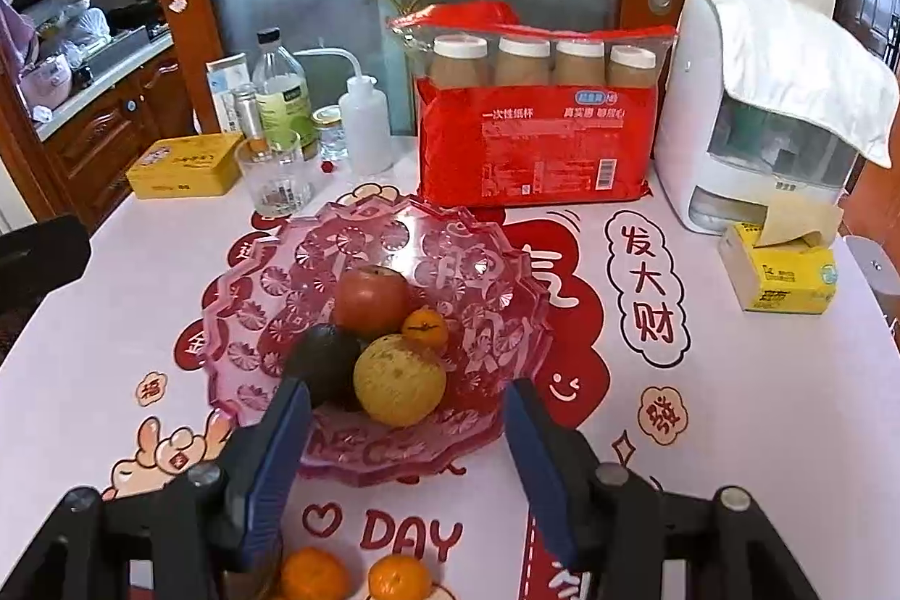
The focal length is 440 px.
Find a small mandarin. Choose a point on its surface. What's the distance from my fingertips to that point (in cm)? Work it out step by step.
Where the fingertips would meet: pixel (409, 393), depth ≈ 12.9 cm
Small mandarin: pixel (425, 328), depth ≈ 35.9 cm
Ahead = object depth − fingertip depth = 35.9 − 12.9 = 23.0 cm
Right of the fingertips ≈ 1.4 cm
Down from the fingertips ≈ 1.0 cm
Total distance = √(ahead² + right² + down²) = √(23.0² + 1.4² + 1.0²) = 23.1 cm
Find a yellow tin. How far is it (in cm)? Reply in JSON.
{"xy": [184, 169], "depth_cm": 56.5}
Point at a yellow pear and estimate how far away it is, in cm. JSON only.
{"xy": [399, 380], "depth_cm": 29.4}
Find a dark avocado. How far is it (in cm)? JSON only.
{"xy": [325, 362], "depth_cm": 32.4}
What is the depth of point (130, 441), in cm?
33.3
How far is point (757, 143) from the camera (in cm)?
35.8
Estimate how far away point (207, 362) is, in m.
0.31
